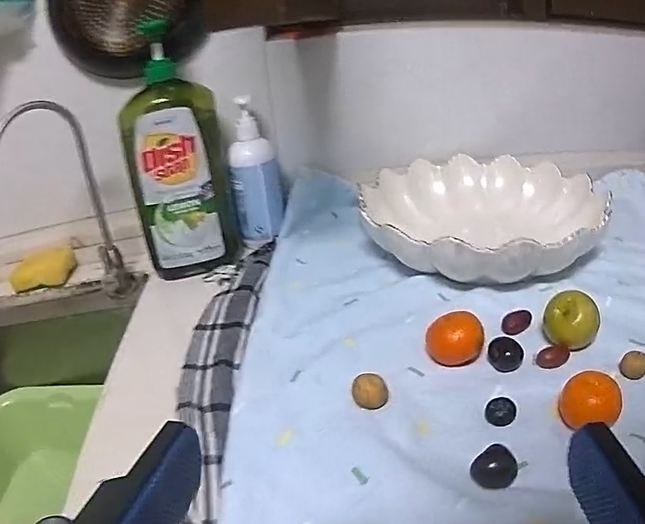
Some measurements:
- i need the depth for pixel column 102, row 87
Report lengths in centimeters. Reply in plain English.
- From the lens, pixel column 102, row 87 is about 58.5 cm away.
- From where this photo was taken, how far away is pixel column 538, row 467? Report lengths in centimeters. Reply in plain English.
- Relative to the camera, pixel column 538, row 467 sits at a depth of 27.8 cm.
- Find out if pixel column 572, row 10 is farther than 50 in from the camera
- No.
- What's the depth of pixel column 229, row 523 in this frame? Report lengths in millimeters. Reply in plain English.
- Pixel column 229, row 523 sits 273 mm from the camera.
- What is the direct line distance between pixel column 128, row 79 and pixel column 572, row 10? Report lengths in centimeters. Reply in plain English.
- A straight line from pixel column 128, row 79 to pixel column 572, row 10 would be 64.3 cm long.
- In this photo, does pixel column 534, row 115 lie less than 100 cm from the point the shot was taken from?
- Yes.
